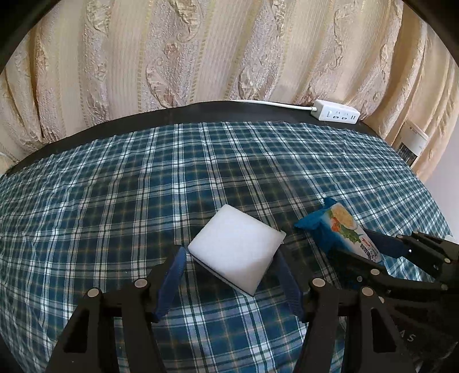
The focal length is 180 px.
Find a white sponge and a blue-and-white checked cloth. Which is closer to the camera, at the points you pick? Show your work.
White sponge: pixel (235, 245), depth: about 11.0 cm
Blue-and-white checked cloth: pixel (96, 213), depth: about 14.3 cm
Comparison: 11.0 < 14.3
Answer: white sponge
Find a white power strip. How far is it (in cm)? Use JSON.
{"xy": [330, 112], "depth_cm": 33.1}
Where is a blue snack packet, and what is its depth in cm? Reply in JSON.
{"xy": [330, 225], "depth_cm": 13.3}
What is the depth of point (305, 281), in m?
0.077
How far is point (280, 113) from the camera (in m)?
0.316
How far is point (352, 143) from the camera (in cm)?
29.5
